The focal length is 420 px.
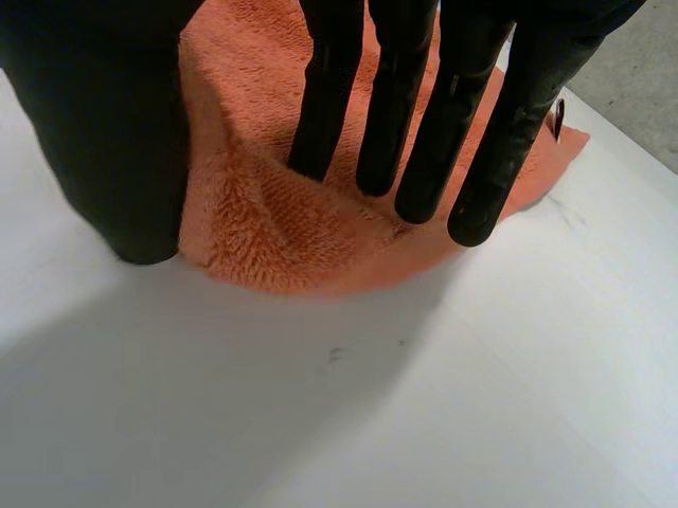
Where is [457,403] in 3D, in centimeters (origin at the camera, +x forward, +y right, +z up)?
(12.9, 3.8, -4.7)

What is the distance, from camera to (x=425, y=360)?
13.4cm

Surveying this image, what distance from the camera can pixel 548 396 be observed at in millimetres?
149

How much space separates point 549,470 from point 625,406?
62mm

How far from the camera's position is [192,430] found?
0.093 meters

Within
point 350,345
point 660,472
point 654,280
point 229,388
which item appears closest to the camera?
point 229,388

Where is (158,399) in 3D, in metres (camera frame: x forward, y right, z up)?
(0.094, -0.040, -0.034)

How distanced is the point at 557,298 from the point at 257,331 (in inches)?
5.84

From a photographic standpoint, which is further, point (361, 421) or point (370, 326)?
point (370, 326)

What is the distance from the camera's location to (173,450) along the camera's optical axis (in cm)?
9.0

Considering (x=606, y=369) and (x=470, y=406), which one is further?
(x=606, y=369)

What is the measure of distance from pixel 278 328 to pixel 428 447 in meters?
0.053

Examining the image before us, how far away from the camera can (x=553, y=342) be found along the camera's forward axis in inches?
6.74

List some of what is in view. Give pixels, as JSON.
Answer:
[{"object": "towel", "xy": [274, 232]}]

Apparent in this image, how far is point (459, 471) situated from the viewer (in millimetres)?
115

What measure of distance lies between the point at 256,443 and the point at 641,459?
0.144 m

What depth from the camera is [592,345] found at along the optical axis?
18.2 cm

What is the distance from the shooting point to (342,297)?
134 mm
